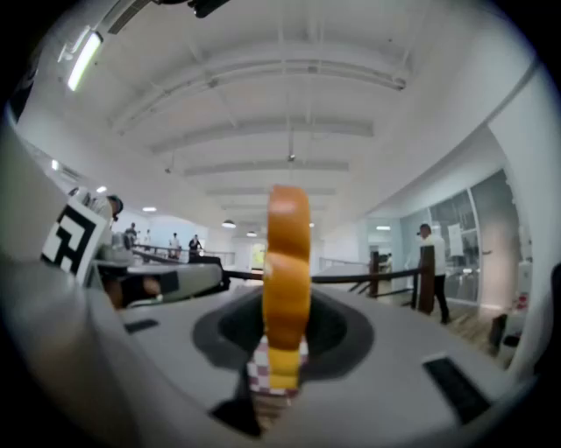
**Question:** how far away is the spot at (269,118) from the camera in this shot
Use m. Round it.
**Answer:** roughly 2.3 meters

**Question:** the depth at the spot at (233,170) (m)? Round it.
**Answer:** roughly 4.0 meters

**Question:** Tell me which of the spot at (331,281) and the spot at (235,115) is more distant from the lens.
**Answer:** the spot at (235,115)

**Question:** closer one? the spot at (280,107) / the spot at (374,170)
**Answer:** the spot at (280,107)

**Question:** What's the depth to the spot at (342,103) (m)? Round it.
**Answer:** roughly 1.8 meters

